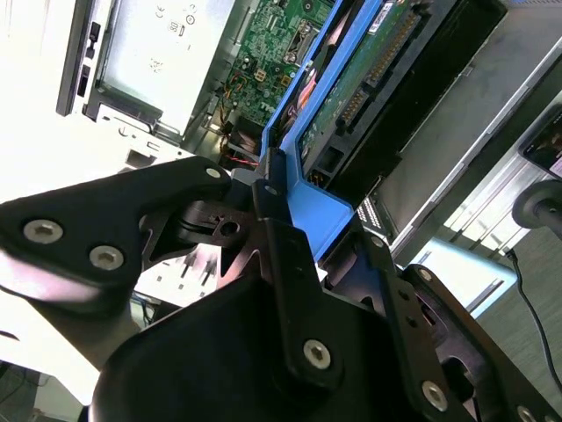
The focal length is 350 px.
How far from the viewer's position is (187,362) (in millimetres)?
61

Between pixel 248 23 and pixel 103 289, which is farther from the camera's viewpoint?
pixel 248 23

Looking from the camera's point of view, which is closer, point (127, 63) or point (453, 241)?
point (127, 63)

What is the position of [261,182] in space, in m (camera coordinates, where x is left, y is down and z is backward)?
(0.007, -0.009, -0.120)

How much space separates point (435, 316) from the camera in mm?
109

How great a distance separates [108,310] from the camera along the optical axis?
2.63 inches

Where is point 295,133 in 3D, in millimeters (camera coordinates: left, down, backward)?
(-7, -36, -167)

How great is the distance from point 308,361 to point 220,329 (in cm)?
1.8

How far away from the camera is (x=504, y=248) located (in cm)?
56.4

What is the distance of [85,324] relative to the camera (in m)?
0.066

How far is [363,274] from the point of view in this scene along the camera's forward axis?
0.114m

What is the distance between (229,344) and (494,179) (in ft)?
1.793

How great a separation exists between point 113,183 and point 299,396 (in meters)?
0.064

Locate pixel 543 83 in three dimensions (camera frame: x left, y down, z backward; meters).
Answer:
(-0.208, -0.099, -0.271)

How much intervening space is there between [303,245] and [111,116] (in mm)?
258

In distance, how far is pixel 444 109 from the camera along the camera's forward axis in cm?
40.5

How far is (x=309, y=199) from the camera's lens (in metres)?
0.128

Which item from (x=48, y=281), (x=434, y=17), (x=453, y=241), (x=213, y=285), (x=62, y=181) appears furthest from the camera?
(x=213, y=285)

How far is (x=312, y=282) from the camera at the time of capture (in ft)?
0.273

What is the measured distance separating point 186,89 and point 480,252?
0.513 meters

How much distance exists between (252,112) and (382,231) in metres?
0.215

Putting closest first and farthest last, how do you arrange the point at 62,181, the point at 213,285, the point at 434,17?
the point at 434,17 → the point at 62,181 → the point at 213,285

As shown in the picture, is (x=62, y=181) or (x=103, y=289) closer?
(x=103, y=289)
